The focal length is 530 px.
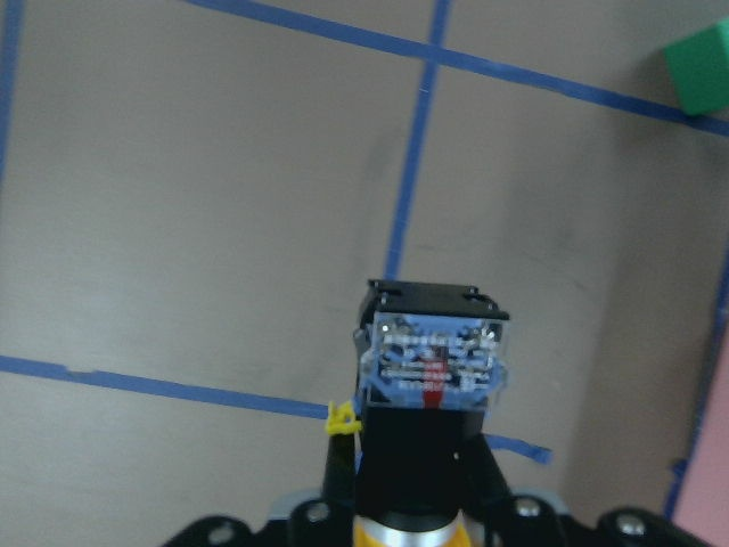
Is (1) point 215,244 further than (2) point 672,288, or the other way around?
(2) point 672,288

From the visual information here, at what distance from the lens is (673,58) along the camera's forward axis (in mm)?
338

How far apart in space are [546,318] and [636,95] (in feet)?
0.514

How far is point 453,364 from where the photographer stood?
12.8cm

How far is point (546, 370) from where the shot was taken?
1.187ft

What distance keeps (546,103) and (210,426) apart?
0.979ft

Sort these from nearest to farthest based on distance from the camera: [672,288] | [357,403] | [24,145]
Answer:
[357,403]
[24,145]
[672,288]

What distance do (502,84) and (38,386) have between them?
1.128ft

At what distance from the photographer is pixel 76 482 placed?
1.098 ft

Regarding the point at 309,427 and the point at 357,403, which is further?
the point at 309,427

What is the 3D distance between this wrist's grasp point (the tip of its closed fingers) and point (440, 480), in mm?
25

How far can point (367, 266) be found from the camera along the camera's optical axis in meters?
0.338

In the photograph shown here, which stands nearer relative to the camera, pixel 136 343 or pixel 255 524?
pixel 136 343

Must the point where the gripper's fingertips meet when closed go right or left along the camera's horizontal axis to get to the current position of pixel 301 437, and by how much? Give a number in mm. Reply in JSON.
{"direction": "left", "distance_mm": 55}

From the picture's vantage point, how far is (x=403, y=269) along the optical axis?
34.1cm

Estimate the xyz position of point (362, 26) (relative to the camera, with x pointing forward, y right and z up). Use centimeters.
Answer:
(31.8, -0.2, 14.9)

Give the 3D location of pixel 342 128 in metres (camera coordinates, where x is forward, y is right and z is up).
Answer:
(0.324, -0.014, 0.090)

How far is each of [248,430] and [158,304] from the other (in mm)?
99

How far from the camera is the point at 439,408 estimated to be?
0.131 metres

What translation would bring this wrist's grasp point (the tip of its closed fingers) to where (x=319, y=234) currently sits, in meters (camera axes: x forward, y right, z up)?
(0.171, -0.041, 0.083)

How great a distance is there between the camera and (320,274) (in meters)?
0.335

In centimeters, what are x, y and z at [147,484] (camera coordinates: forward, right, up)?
(34.0, -14.1, -13.5)

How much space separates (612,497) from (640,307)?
14.0cm

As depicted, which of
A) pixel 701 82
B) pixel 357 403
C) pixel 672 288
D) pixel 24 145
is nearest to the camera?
pixel 357 403

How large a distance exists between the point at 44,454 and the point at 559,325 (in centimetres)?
34.3

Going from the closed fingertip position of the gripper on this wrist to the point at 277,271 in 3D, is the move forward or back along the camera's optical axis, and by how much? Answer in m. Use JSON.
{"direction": "forward", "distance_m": 0.171}

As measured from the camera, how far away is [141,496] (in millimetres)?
341
